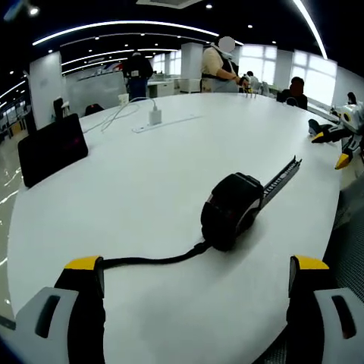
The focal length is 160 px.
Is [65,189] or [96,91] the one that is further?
[96,91]

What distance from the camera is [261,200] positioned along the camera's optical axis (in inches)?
7.17

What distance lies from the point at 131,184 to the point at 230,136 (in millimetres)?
338

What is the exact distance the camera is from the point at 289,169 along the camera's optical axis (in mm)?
311

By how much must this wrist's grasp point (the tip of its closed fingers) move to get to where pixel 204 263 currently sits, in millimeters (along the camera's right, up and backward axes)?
(8, -39, -65)

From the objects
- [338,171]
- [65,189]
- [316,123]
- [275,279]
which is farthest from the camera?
[316,123]

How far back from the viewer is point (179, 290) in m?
0.15

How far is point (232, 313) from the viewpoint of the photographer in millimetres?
124

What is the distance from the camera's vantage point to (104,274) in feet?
0.54

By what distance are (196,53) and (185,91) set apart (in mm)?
1669

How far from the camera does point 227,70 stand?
4.363 feet

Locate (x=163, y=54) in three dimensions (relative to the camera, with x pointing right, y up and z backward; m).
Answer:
(-0.964, 5.251, -5.114)

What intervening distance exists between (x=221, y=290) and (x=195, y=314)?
4.2 cm

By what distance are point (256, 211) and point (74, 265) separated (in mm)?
209

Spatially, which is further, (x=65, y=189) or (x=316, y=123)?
(x=316, y=123)

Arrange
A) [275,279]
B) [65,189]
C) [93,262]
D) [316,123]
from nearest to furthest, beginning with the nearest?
[93,262] → [275,279] → [65,189] → [316,123]

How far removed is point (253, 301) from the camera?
0.13 m

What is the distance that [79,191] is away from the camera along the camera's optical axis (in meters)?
0.29

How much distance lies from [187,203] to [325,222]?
265 millimetres

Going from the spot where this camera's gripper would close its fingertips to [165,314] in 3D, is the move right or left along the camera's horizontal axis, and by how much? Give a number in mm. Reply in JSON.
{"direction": "left", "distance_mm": 41}

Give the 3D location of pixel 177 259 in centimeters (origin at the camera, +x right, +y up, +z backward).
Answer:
(-0.7, -9.5, -18.1)

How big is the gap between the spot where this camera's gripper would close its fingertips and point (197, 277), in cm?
7.2

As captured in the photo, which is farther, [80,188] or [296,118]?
[296,118]

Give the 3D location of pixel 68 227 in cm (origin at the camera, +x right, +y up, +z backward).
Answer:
(-19.8, -7.5, -21.9)

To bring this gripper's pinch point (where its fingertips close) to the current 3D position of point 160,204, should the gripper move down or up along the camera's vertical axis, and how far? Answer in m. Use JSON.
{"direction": "up", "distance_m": 0.024}

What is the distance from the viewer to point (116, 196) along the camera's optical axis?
27.6cm

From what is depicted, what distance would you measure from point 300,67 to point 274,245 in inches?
213.63
